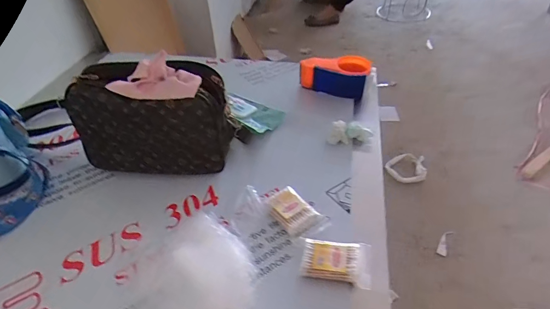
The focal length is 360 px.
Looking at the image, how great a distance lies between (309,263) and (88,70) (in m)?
0.47

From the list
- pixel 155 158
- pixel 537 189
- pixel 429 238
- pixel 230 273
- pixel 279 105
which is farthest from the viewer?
pixel 537 189

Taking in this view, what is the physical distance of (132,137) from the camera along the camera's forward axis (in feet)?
1.83

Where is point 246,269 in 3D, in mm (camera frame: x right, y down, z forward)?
(-37, 149, 464)

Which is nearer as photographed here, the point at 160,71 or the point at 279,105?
the point at 160,71

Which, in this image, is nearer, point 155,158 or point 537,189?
point 155,158

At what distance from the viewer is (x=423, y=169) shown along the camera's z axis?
49.43 inches

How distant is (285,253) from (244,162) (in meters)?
0.24

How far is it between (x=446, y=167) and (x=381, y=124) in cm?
28.2

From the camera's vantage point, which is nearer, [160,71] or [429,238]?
[160,71]

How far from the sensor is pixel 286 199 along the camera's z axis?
0.55 m

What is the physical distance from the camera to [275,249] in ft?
1.67

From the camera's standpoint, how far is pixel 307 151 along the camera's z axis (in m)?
0.70

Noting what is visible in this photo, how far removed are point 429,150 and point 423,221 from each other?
0.962 ft

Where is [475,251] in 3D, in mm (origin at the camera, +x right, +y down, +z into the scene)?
(561, 272, 1001)

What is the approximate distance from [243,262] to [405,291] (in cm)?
64.4

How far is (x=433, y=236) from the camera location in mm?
1066

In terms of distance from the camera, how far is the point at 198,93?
1.675 feet

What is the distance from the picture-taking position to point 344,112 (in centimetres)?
82.9

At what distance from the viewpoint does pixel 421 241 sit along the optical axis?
3.429ft

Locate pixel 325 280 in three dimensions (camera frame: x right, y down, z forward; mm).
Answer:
(65, 161, 459)

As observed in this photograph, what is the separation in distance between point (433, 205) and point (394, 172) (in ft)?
0.61

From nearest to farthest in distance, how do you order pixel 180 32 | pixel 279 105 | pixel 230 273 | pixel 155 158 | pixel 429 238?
pixel 230 273 < pixel 155 158 < pixel 279 105 < pixel 429 238 < pixel 180 32
